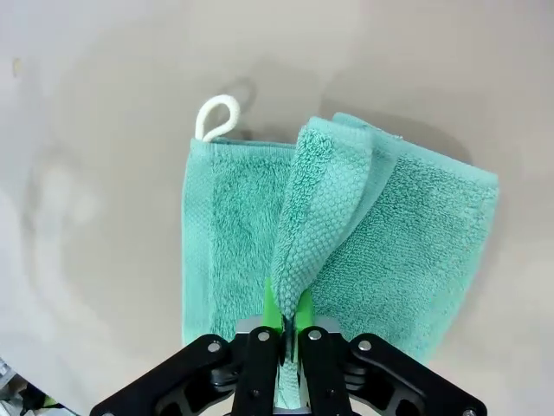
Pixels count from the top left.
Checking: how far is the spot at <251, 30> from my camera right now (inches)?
6.3 inches
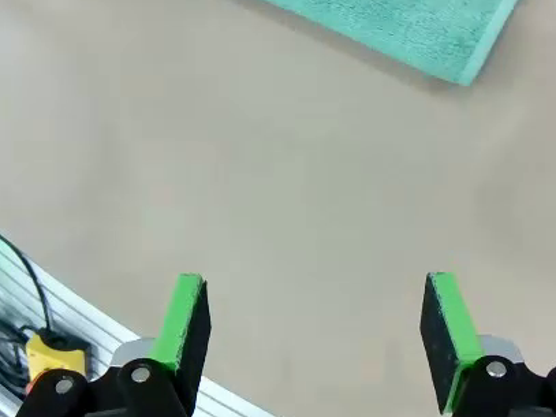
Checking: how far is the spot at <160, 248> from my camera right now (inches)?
14.9 inches
